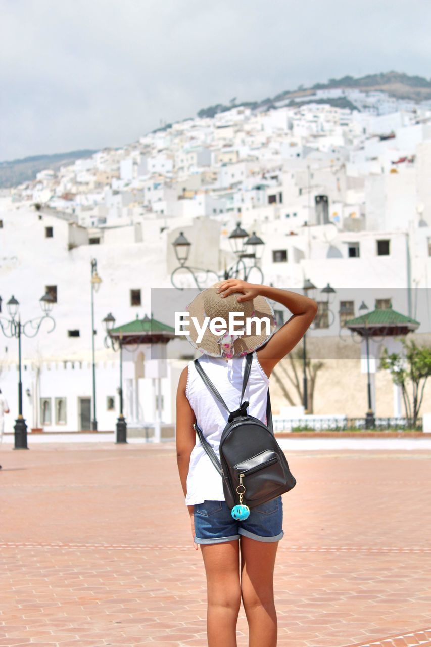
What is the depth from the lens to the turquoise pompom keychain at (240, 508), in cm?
396.7
